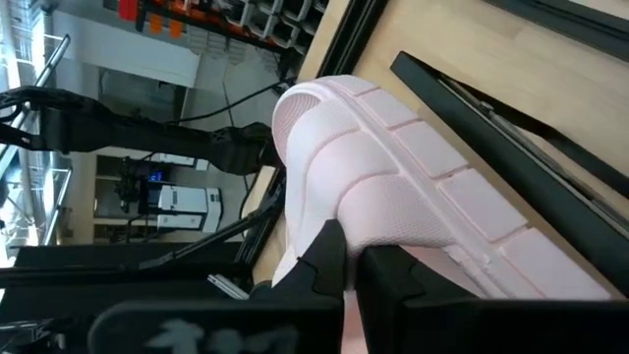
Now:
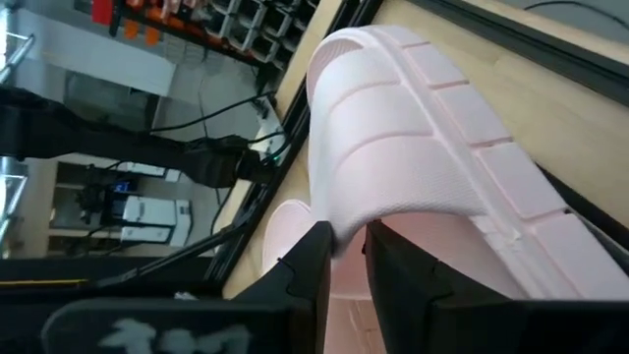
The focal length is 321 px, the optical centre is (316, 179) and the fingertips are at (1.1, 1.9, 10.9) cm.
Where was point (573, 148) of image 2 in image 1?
[589, 118]
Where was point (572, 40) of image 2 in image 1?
[597, 7]
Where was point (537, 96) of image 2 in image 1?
[558, 69]
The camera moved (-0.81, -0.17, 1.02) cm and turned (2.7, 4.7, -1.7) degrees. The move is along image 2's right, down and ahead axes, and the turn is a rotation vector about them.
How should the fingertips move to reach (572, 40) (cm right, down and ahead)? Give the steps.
Match in image 1: (597, 7)
Lens distortion: small
Without the rotation = (597, 7) rotated by (-2.7, -4.7, 1.7) degrees = (552, 43)
Disparity in x = 552 - 572 = -20 px
Pixels from centre = 552 - 316 = 236 px
Depth = (focal length * move right - pixels from centre * move ahead) / disparity = (321 * (-0.81) - 236 * 1.02) / (-20) = (-260.01 - 240.72) / (-20) = -500.73 / (-20) = 25.0 cm
Right of the camera ≈ 20.2 cm
Down from the camera ≈ -11.0 cm
Offset = (right, down, depth) - fingertips = (20.2, -11.0, 25.0) - (1.1, 1.9, 10.9) = (19.1, -12.9, 14.1) cm
Between the fingers? no
